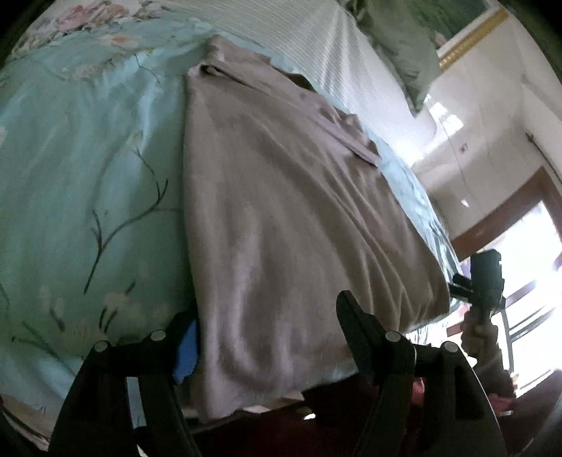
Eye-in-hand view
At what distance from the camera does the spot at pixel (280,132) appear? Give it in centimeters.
28.1 centimeters
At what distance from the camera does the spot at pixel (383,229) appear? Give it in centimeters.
32.0 centimeters
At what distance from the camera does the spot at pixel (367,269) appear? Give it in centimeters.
21.9 centimeters
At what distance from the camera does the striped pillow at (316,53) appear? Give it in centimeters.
47.2 centimeters
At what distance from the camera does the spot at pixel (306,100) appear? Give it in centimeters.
39.9 centimeters
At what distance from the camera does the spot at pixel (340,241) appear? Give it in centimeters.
22.0 centimeters
